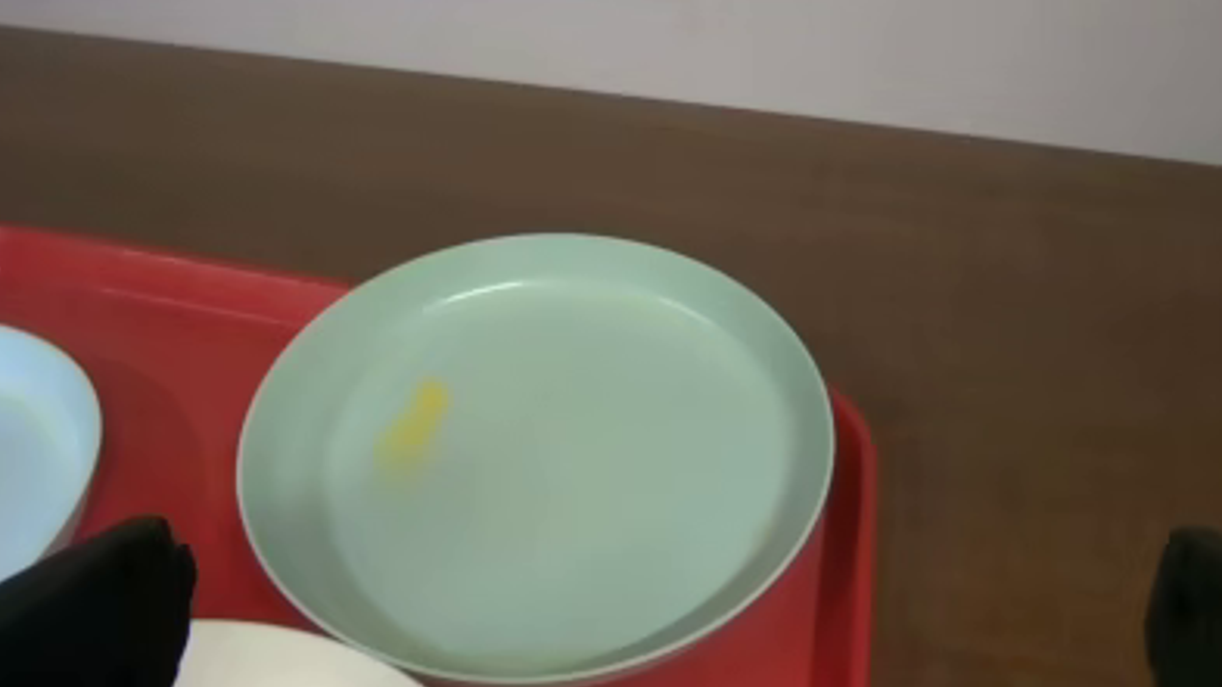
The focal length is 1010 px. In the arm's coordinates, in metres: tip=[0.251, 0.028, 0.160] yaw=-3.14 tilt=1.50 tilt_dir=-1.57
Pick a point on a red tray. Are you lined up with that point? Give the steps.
Red tray: pixel (169, 321)
Where the gripper would land if lowered vertically: below the picture
Offset right in the picture ≈ -0.192 m
Offset up in the picture ≈ 0.261 m
Picture right, in the arm's axes = (cos(yaw), sin(yaw)) = (cos(-3.14), sin(-3.14)) = (-1.000, -0.002)
Picture up, in the arm's axes = (-sin(yaw), cos(yaw)) = (0.002, -1.000)
Move = offset right × picture right + offset up × picture up = -0.192 × (-1.000, -0.002) + 0.261 × (0.002, -1.000) = (0.193, -0.261) m
Target = tip + move = (0.251, 0.028) + (0.193, -0.261) = (0.444, -0.233) m
Distance to move = √(0.193² + (-0.261)²) = 0.325 m
Lined up (within 0.02 m)? 0.325 ≥ 0.02, so no
